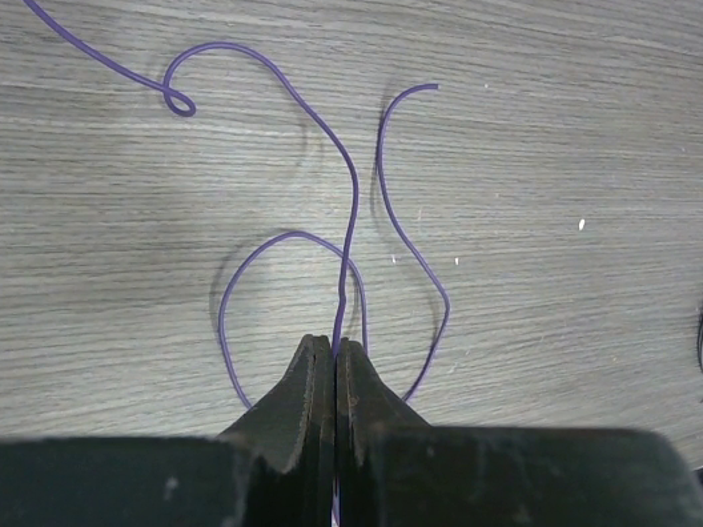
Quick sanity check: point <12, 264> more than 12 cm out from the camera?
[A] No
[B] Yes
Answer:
[B] Yes
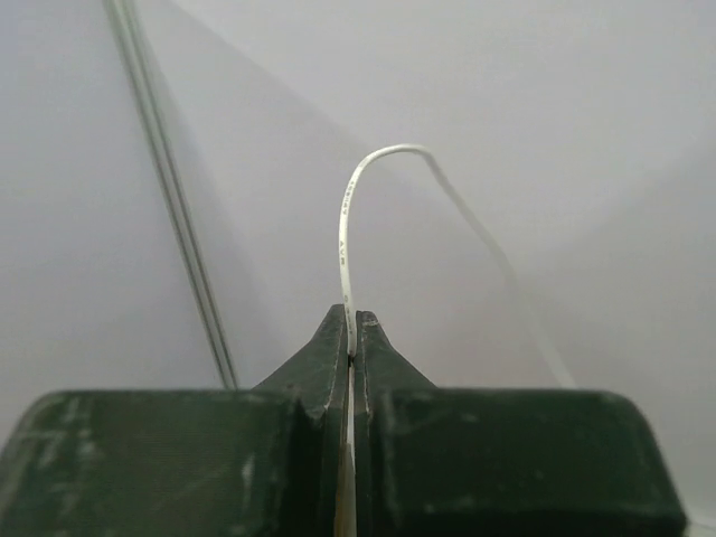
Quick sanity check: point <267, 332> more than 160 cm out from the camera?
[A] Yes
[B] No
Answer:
[B] No
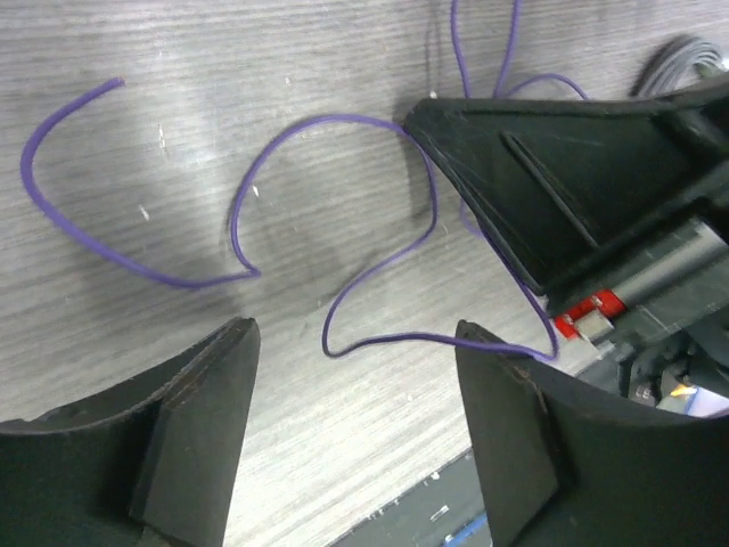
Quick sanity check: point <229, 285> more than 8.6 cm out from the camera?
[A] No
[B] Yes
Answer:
[B] Yes
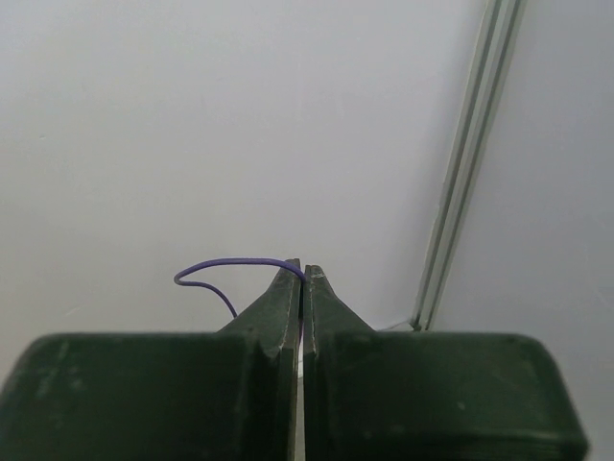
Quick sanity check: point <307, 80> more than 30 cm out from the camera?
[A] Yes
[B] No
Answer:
[A] Yes
